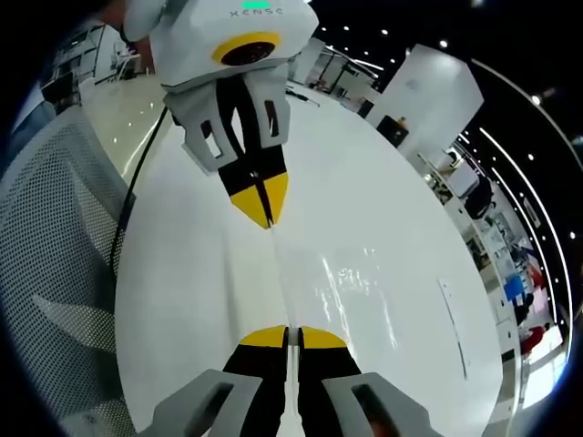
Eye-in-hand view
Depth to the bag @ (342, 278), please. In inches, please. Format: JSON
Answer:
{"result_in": 9.8}
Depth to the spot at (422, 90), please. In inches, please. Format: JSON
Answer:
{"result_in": 62.4}
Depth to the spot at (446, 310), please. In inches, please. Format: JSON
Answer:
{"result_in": 12.2}
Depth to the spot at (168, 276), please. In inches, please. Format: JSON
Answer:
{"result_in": 6.3}
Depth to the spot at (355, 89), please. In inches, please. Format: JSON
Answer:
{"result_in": 158.9}
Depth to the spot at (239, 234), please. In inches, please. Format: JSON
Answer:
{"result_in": 8.9}
